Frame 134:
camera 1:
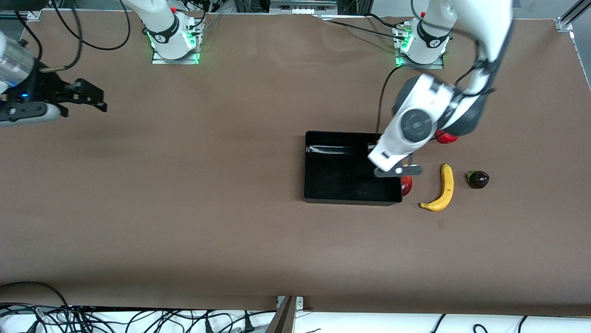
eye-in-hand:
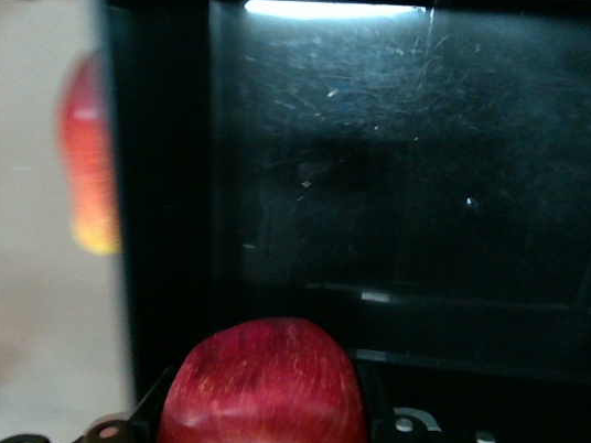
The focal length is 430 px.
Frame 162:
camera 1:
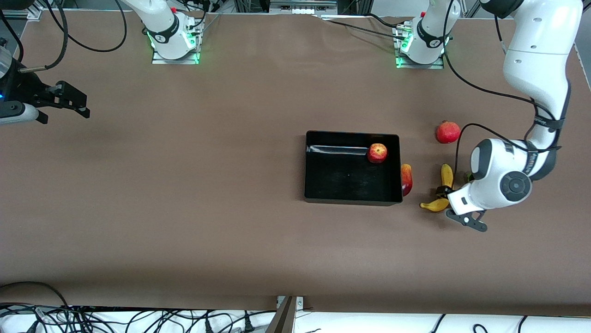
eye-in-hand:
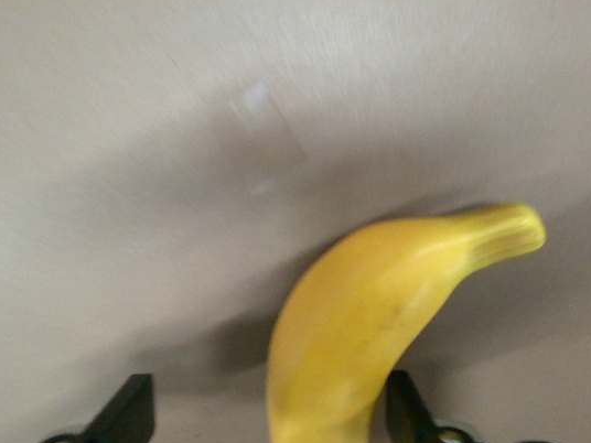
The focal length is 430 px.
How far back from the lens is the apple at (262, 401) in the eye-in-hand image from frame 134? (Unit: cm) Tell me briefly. It's 11.7 centimeters away.
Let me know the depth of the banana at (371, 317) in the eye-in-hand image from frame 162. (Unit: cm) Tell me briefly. 12.9 centimeters.
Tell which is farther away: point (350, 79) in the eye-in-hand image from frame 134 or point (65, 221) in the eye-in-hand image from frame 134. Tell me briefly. The farther one is point (65, 221) in the eye-in-hand image from frame 134.
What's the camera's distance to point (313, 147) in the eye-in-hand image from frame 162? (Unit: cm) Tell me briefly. 14.7 centimeters, roughly.
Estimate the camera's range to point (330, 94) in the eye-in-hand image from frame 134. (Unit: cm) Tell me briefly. I'd estimate 23.5 centimeters.
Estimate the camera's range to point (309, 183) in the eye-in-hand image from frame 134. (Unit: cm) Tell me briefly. Looks like 25.4 centimeters.
